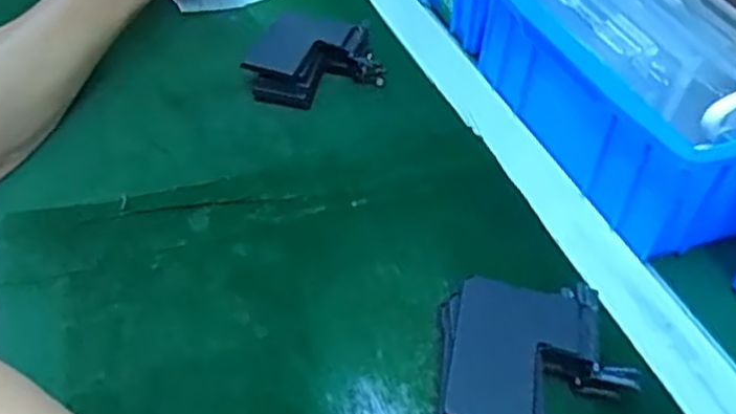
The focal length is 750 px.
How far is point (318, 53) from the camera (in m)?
0.498
